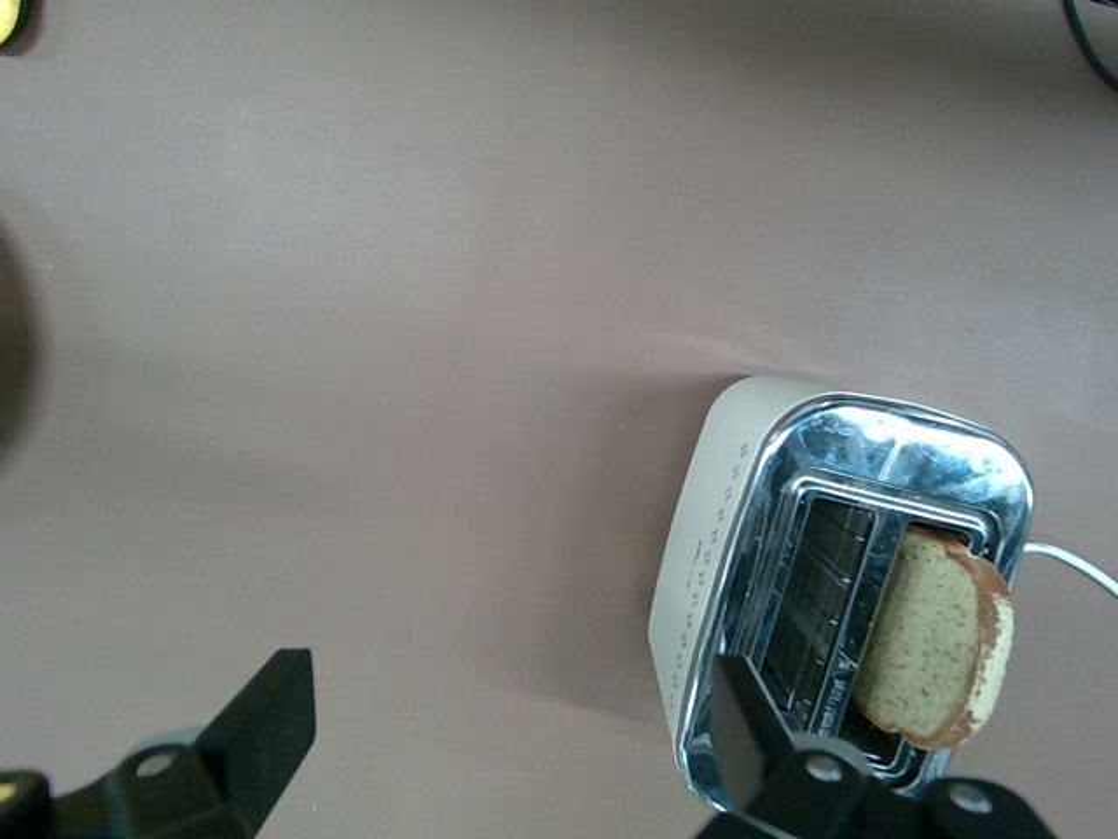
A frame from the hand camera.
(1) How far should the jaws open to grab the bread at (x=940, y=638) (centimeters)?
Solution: 6.6 cm
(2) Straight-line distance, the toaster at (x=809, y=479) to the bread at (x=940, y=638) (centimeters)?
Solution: 10.0 cm
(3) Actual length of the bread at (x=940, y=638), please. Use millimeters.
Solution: 101 mm
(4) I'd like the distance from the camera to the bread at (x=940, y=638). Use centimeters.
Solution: 33.4 cm
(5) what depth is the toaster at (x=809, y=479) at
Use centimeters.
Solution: 34.9 cm
